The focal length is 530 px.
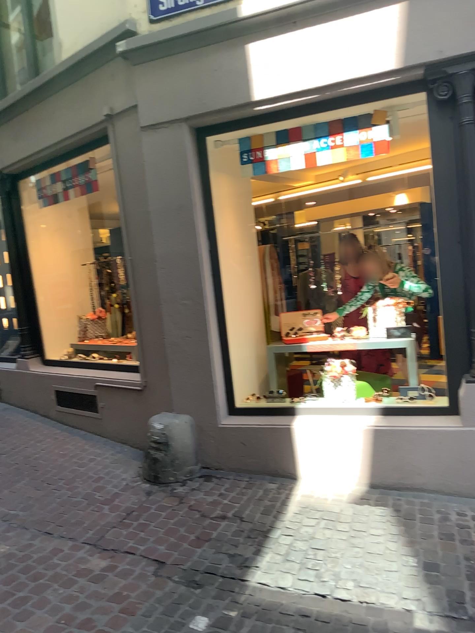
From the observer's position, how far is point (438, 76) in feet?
10.8

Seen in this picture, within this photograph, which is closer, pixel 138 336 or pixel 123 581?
pixel 123 581

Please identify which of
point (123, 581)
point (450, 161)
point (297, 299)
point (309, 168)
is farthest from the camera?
point (297, 299)

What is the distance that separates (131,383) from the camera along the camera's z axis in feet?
14.7

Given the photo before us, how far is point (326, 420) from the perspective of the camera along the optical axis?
377cm

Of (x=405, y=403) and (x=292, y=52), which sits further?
(x=405, y=403)

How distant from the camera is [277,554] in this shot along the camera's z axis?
294 centimetres

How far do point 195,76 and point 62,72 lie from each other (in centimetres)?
129

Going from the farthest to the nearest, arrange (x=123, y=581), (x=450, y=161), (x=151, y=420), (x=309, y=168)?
1. (x=151, y=420)
2. (x=309, y=168)
3. (x=450, y=161)
4. (x=123, y=581)

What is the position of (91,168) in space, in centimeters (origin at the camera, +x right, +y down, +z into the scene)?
(-134, -134, 480)

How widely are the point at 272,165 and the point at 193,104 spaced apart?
0.72m

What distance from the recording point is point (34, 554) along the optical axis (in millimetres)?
3059

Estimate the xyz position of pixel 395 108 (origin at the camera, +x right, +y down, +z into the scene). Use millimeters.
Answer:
(1042, -1364, 3490)

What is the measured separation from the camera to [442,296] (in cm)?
354

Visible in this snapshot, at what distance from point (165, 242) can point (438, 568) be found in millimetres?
2745

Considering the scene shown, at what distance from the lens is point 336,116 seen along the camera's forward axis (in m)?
3.62

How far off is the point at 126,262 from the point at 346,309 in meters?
1.92

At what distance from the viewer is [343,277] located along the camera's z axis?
4.54m

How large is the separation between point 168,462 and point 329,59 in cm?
302

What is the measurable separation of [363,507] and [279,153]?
2478 mm

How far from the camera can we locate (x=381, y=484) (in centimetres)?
366

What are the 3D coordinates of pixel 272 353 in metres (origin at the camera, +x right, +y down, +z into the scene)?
(0.30, 0.35, 4.72)

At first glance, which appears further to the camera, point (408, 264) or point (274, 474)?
point (408, 264)
